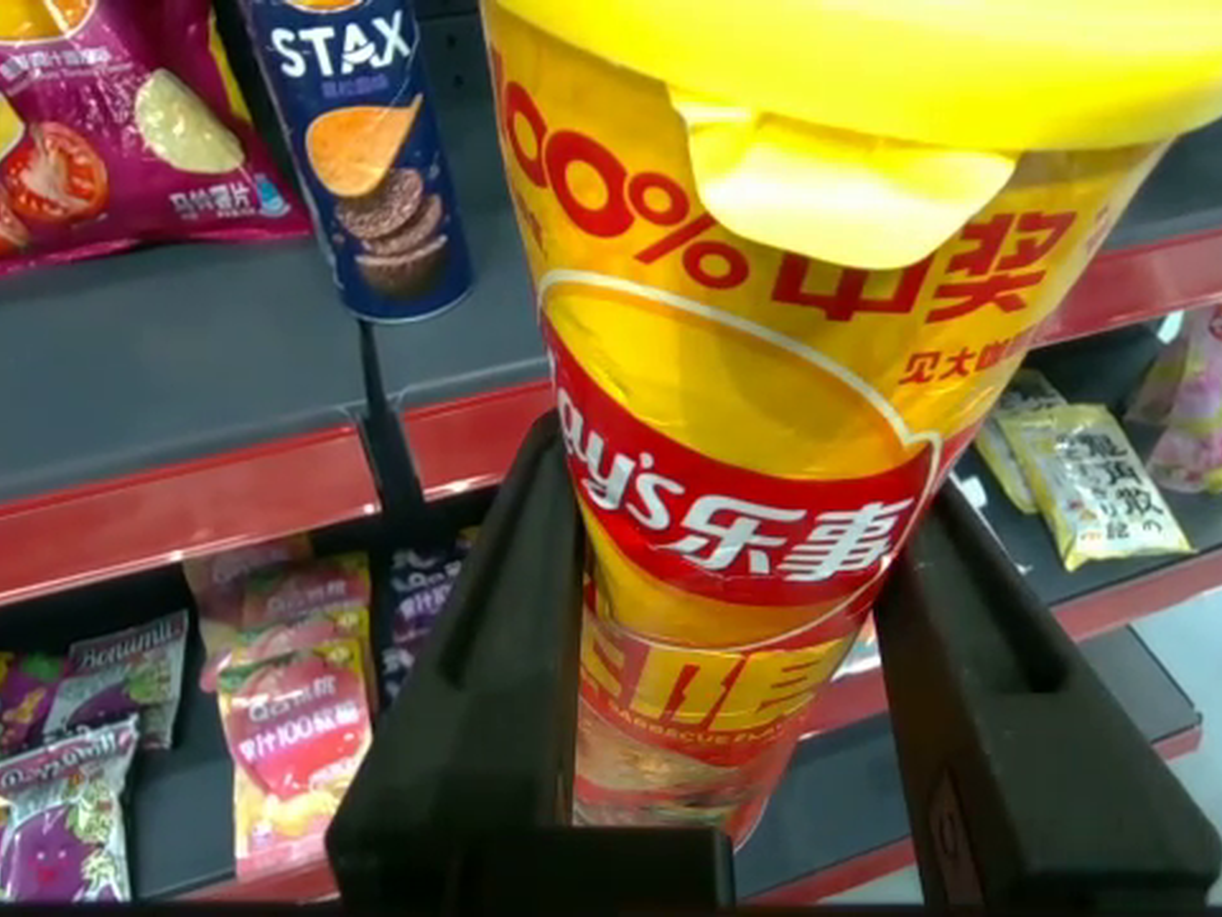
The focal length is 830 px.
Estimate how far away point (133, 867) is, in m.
0.628
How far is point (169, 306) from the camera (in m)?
0.407
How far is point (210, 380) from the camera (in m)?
0.364
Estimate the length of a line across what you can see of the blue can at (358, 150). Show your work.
Real size: about 5.8 cm
Edges: (300, 170), (435, 125)
Apparent size = sqrt((435 - 300)^2 + (170 - 125)^2) = 142 px
